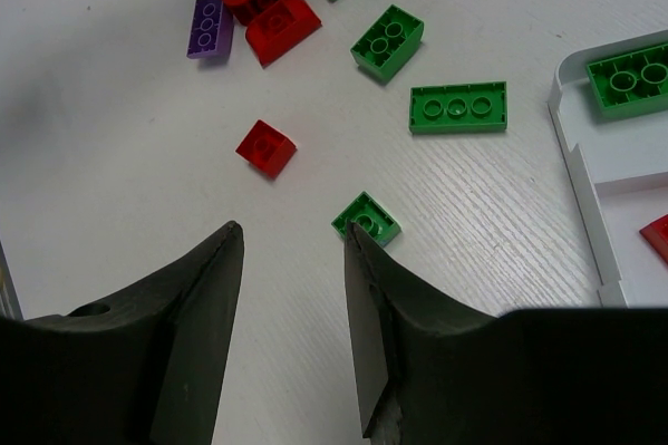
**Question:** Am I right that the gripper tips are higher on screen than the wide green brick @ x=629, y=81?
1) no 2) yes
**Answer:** 1) no

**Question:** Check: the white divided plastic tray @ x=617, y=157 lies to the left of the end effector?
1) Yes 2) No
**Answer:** 2) No

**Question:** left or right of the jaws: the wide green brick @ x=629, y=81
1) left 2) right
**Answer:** 2) right

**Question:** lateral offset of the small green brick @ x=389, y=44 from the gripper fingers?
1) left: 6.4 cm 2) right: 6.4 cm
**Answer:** 2) right: 6.4 cm

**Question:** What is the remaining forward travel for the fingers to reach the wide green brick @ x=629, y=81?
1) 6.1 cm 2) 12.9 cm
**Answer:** 2) 12.9 cm

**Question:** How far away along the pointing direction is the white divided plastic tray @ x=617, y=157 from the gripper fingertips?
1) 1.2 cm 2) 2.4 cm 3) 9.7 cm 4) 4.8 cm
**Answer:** 3) 9.7 cm

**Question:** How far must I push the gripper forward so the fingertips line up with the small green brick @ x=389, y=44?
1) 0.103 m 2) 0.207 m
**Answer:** 2) 0.207 m

